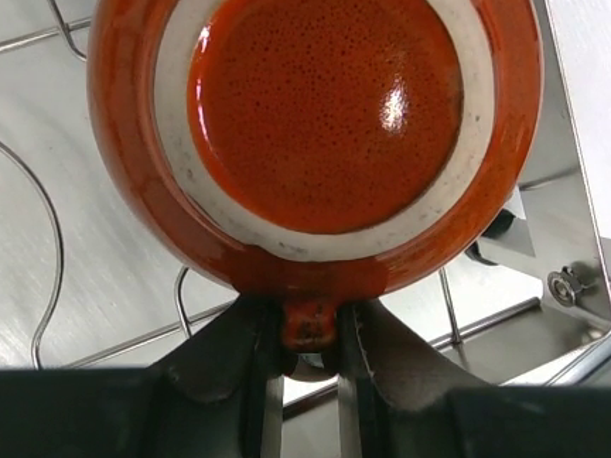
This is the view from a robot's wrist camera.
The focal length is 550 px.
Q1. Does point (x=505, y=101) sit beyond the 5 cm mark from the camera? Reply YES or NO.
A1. YES.

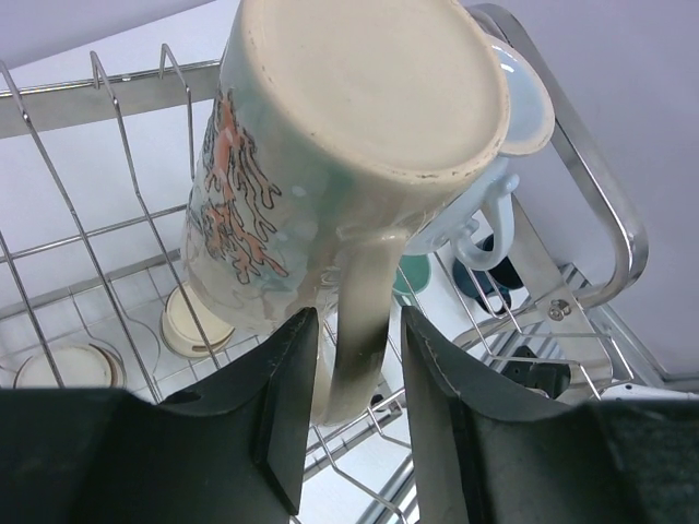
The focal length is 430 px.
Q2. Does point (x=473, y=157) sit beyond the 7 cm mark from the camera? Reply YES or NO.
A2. YES.

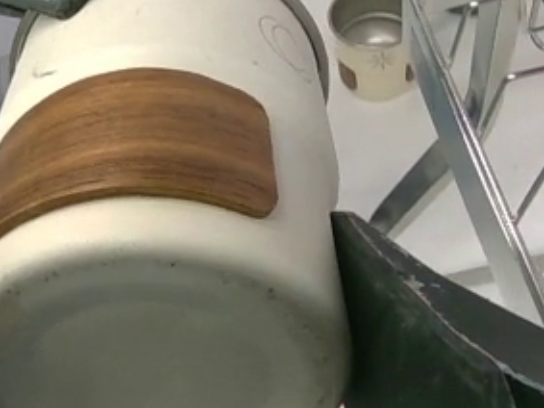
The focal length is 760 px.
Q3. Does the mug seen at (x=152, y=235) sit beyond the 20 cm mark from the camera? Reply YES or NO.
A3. NO.

